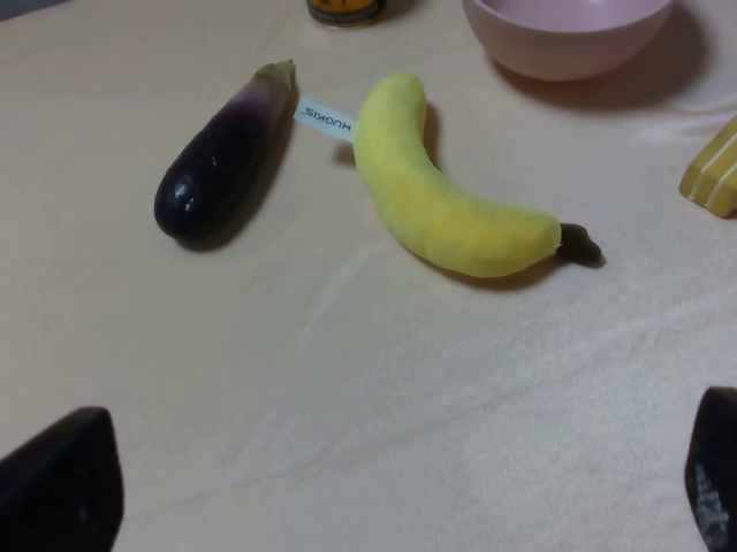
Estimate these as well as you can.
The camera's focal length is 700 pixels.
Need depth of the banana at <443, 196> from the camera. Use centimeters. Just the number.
39.6
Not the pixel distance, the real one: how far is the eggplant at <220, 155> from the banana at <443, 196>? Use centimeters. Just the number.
14.5
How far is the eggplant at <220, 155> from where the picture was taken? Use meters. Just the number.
0.438
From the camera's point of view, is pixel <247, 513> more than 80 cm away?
Nope.
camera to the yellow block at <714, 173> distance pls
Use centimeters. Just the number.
41.3
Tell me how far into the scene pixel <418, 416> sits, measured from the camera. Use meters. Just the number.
0.374
